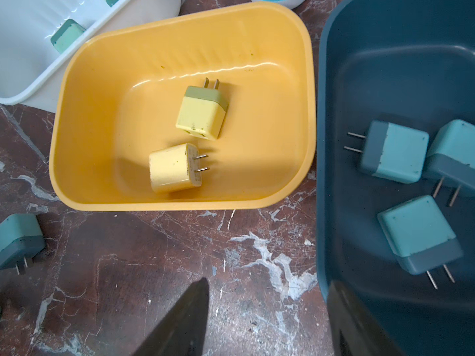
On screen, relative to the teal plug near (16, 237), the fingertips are lower.
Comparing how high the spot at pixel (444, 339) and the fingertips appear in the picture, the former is lower.
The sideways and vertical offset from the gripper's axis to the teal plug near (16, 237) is 285 mm left and 95 mm down.
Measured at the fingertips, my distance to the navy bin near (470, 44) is 261 mm.
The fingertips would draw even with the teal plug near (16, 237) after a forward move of 126 mm.
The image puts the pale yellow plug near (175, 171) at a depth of 220 mm.
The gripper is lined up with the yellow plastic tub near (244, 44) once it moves 25 mm left and 87 mm up.
